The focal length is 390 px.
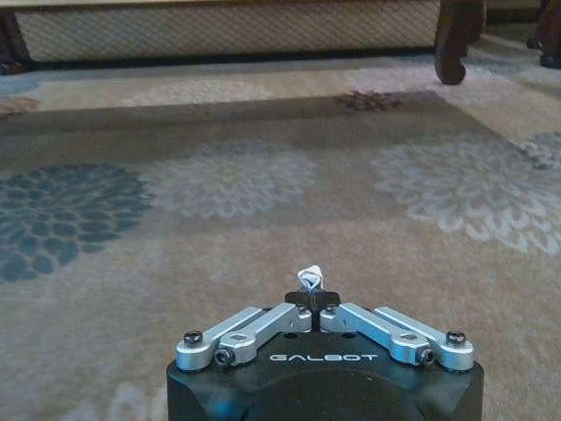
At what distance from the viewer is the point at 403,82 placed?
1.316m

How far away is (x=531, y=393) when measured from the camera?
0.359m

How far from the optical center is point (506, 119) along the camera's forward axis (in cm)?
98.3

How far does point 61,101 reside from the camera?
1.228 meters

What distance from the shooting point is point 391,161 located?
78.9 centimetres

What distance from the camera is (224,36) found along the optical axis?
156.3cm

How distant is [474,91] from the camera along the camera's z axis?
1208 mm

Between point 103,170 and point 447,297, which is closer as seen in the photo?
point 447,297

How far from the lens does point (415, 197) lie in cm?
66.5

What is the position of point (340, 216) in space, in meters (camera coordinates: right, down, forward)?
(0.095, 0.009, 0.627)

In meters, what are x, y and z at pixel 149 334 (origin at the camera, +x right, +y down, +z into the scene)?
(-0.145, 0.137, 0.438)

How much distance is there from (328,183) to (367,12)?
1165mm

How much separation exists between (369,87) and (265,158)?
62.9 centimetres

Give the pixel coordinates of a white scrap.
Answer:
(308,275)

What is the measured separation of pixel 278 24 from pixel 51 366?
58.34 inches

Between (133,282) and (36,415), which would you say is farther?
(133,282)

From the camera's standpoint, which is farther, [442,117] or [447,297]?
[442,117]

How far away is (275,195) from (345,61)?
1.148m
